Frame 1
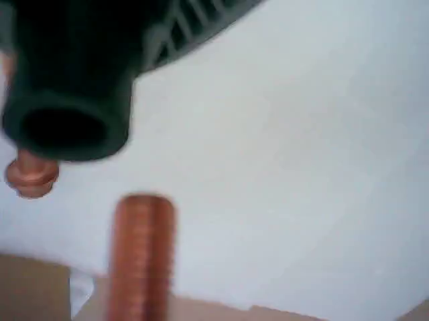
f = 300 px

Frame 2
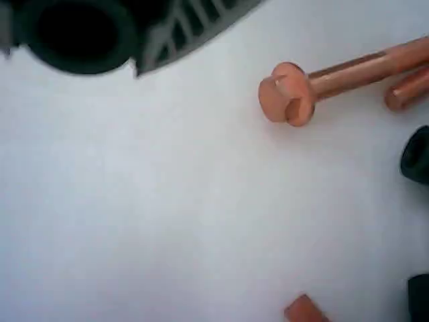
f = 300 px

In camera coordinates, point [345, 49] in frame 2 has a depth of 18 cm.
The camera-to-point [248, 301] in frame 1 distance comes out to 19 cm.
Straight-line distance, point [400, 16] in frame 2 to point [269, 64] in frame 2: 8 cm.
